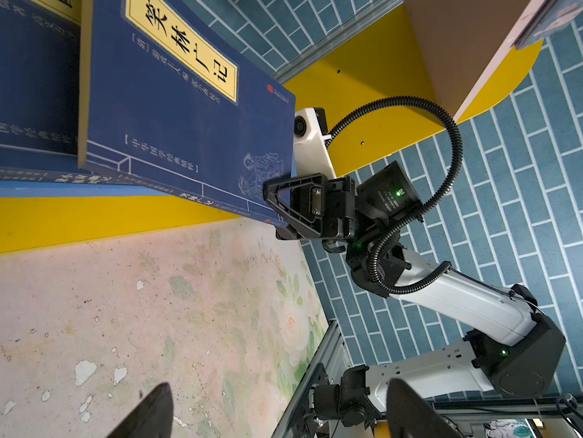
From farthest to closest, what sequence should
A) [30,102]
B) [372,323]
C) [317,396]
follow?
[372,323]
[317,396]
[30,102]

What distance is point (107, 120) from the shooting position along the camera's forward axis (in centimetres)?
12.9

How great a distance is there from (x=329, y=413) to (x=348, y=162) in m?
0.467

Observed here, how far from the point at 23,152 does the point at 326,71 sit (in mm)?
487

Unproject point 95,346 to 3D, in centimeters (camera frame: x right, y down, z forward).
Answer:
(-20.2, 12.2, 25.6)

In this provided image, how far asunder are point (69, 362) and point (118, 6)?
27.4cm

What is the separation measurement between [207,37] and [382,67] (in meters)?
0.370

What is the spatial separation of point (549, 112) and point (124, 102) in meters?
0.827

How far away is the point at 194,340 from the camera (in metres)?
0.362

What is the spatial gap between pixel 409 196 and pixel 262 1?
516mm

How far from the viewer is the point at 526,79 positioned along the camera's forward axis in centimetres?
63.7

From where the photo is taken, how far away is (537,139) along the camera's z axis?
63.8 cm

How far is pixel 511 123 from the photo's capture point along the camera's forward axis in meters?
0.653

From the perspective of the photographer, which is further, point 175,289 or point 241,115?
point 175,289

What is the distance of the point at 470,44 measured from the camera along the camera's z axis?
0.844 feet

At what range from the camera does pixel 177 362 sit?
32.8cm

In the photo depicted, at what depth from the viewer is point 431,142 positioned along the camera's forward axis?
0.716 m

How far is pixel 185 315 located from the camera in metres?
0.364

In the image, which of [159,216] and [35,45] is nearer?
[35,45]

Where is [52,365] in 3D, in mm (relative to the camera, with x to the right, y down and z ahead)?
(-217, 124, 222)

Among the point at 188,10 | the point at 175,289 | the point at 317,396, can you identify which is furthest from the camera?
the point at 317,396

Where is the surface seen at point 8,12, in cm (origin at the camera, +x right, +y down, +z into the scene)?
(-12.8, -8.7, 12.1)

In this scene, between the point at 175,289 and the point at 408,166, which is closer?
the point at 175,289
